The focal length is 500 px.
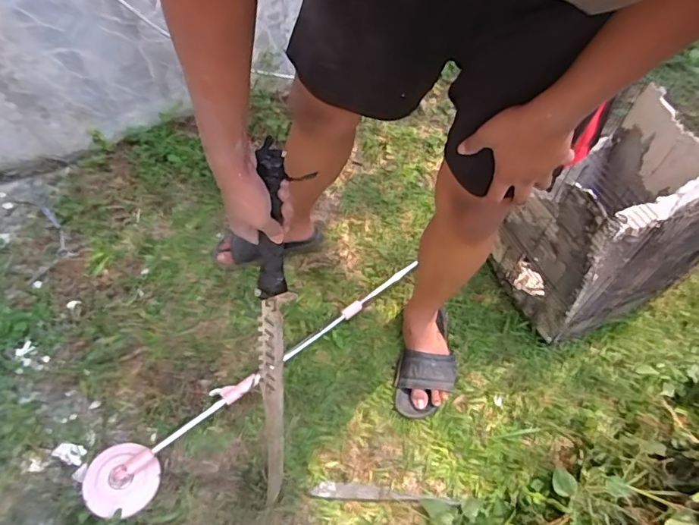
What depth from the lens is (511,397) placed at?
1039 mm

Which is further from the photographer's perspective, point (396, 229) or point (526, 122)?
point (396, 229)

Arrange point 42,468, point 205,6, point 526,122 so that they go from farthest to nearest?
point 42,468, point 526,122, point 205,6

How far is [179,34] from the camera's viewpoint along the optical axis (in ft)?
1.395

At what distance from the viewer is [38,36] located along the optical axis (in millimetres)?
1062

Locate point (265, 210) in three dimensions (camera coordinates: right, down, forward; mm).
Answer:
(-95, -59, 568)

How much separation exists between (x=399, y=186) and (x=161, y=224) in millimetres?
612

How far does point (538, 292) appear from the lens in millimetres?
1069

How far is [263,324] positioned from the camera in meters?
0.700

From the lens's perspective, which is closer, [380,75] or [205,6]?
[205,6]

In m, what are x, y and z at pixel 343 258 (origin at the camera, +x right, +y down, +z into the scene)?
(-0.016, -0.010, 1.231)

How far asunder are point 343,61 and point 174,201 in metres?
0.762

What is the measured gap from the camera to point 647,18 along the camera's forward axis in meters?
0.409

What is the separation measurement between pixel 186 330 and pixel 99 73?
2.106 feet

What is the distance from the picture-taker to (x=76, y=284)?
3.749 ft

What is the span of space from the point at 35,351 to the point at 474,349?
936 mm

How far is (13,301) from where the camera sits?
1.114 meters

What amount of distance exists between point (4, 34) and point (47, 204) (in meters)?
0.384

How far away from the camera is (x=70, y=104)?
3.947 feet

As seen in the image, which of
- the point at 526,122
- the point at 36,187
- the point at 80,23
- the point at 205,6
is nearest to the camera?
the point at 205,6

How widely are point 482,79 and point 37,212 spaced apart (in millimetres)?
1133

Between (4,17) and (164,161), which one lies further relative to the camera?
(164,161)

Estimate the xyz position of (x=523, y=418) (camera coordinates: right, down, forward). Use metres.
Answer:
(0.348, 0.312, 1.007)
